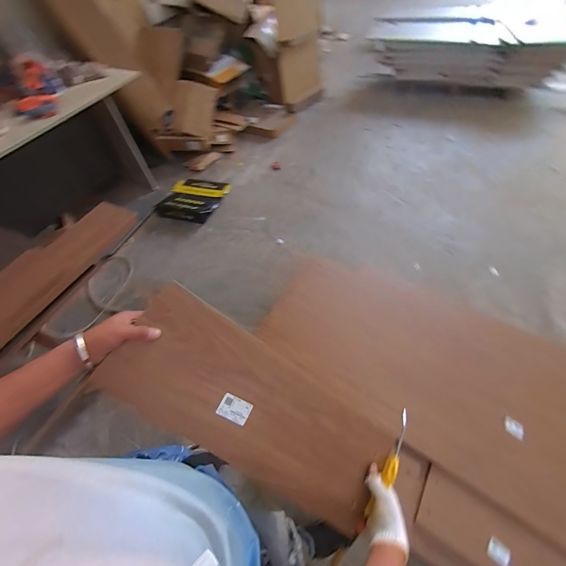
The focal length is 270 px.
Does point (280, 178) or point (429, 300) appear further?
point (280, 178)

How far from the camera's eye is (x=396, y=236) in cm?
182.5

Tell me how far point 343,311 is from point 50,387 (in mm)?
1511

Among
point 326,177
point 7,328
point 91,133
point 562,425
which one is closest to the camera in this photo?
point 7,328

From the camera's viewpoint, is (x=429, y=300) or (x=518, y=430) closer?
(x=518, y=430)

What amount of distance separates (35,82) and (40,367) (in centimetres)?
192.2

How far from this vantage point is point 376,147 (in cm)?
238.1

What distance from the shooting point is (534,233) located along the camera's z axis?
61.60 inches

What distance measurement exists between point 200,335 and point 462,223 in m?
1.889

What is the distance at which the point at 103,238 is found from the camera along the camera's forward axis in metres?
1.065

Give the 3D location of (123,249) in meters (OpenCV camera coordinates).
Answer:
(-1.108, -0.233, 1.886)

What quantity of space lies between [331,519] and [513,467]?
89.1 centimetres

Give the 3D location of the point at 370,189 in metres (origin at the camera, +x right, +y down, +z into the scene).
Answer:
(0.684, -0.726, 2.118)

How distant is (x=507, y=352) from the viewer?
1.256 meters

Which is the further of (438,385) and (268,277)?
(268,277)

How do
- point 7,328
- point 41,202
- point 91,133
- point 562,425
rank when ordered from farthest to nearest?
1. point 41,202
2. point 91,133
3. point 562,425
4. point 7,328

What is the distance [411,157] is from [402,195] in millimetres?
466

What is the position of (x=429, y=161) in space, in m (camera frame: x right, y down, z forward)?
(1.189, -0.988, 2.199)

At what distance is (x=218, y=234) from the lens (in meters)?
1.968

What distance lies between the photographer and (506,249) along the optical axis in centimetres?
159.8

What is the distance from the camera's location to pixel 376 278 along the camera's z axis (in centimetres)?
172.6

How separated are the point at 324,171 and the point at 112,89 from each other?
59.55 inches

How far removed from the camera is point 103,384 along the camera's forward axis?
0.452 meters
